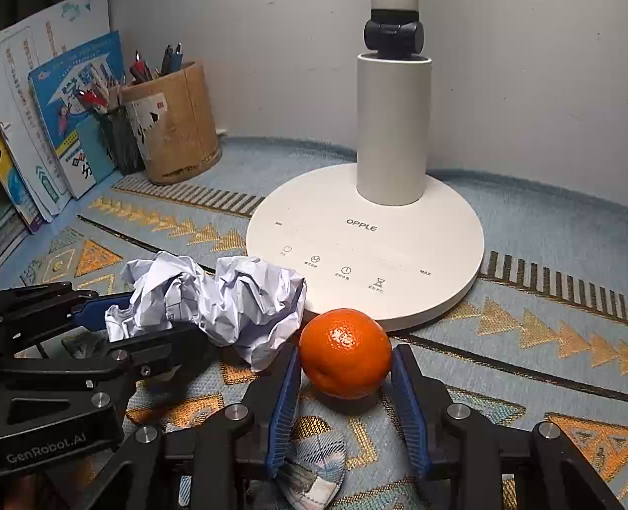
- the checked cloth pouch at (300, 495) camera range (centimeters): 9.0
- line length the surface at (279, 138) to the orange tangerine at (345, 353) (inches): 10.8
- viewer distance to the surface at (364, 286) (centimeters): 16.0
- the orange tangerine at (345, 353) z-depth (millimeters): 105
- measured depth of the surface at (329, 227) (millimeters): 197
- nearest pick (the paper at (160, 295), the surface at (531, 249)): paper at (160, 295)
